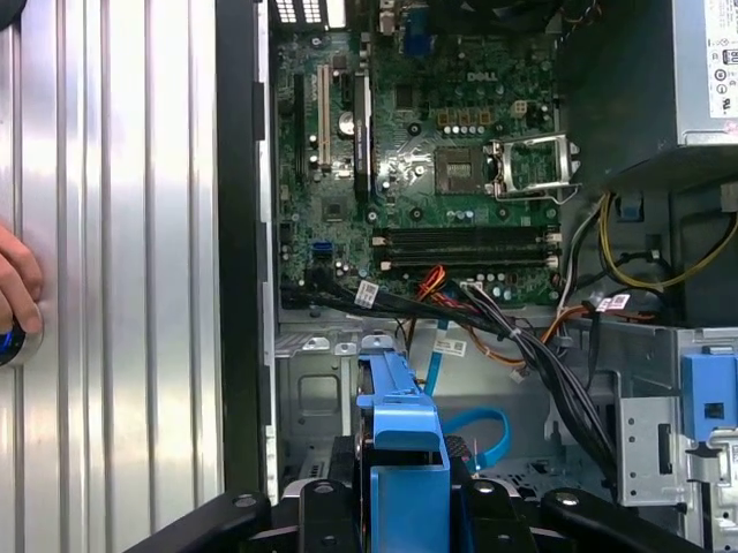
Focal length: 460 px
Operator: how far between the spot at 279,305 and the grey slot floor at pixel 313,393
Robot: 8 centimeters
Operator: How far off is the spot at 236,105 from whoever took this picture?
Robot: 24 centimeters
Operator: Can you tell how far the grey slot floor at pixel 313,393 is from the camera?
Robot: 41 centimeters
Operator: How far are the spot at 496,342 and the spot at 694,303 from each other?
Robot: 17 centimeters
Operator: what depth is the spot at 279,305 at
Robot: 40 centimeters
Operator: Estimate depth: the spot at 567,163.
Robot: 38 centimeters
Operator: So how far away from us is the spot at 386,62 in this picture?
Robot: 40 centimeters
